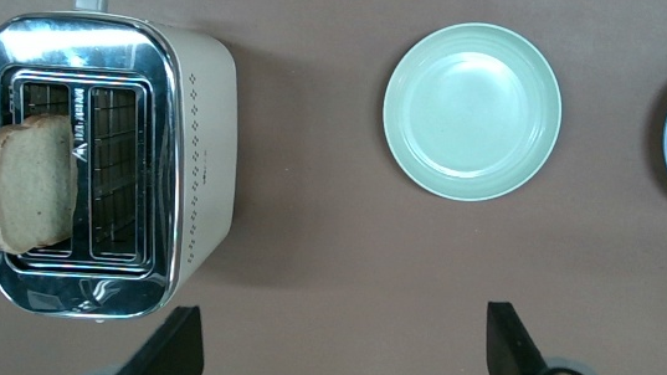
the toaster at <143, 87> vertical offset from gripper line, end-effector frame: 8 cm up
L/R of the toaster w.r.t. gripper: left
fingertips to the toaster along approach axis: 21 cm
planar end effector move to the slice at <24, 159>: 25 cm to the left and 3 cm up
